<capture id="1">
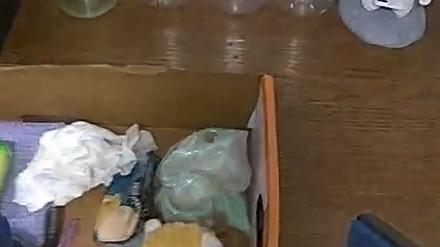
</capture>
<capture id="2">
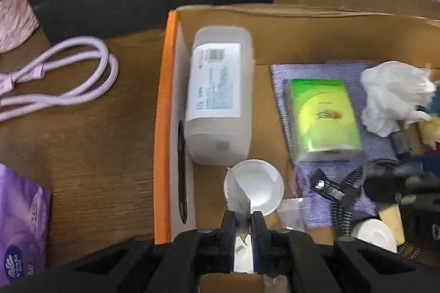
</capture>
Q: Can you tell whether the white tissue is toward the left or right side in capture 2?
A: Right
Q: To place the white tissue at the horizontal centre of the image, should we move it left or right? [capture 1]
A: Right
